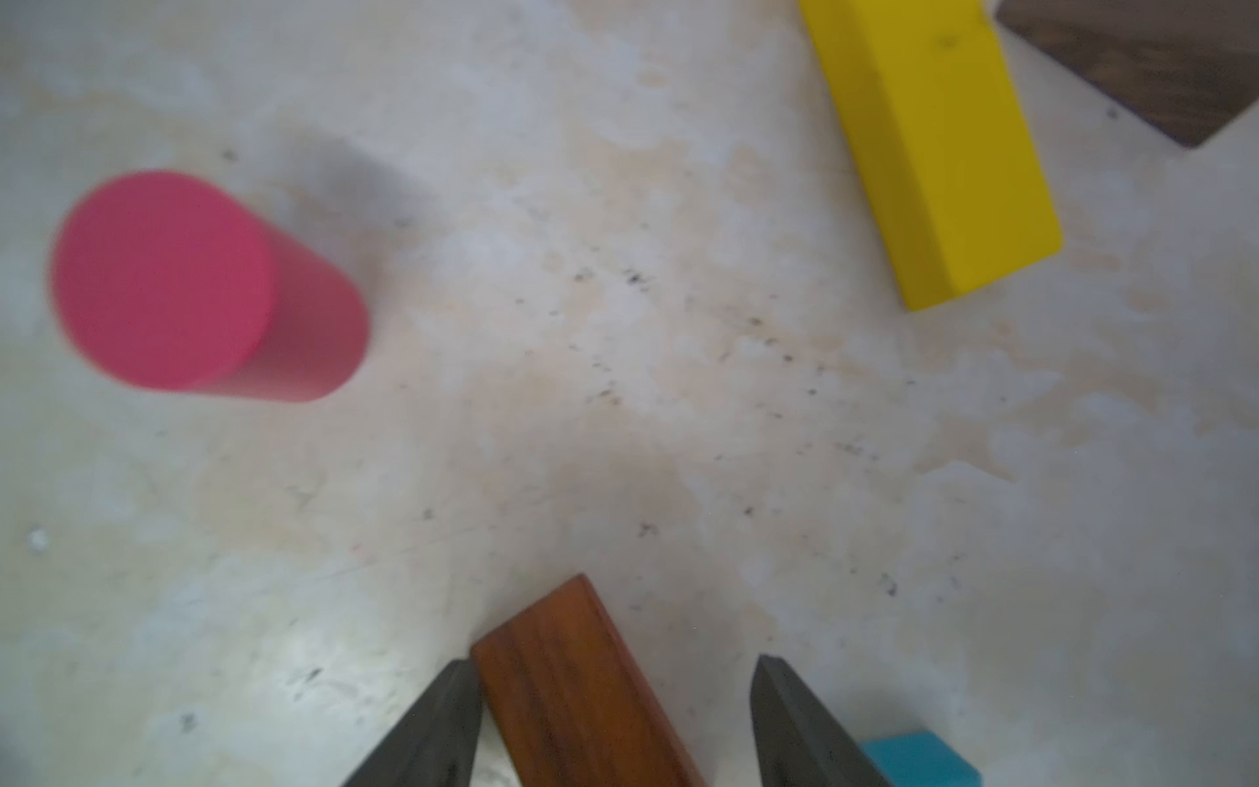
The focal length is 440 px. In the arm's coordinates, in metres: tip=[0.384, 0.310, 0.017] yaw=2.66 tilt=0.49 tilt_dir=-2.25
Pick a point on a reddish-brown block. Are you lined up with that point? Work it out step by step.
Reddish-brown block: at (544, 654)
Going straight down, the gripper lands at: (621, 658)
Error right in the picture ≈ -0.016 m
Error up in the picture ≈ 0.007 m
Picture right, in the arm's axes = (cos(yaw), sin(yaw)) = (cos(2.66), sin(2.66)) = (-0.886, 0.463)
Picture up, in the arm's axes = (-sin(yaw), cos(yaw)) = (-0.463, -0.886)
Move = error right × picture right + error up × picture up = -0.016 × (-0.886, 0.463) + 0.007 × (-0.463, -0.886) = (0.011, -0.014) m
Target = tip + move = (0.384, 0.310) + (0.011, -0.014) = (0.395, 0.296) m
Length of the move = √(0.011² + (-0.014)²) = 0.018 m
Lined up (within 0.02 m)? 0.018 < 0.02, so yes
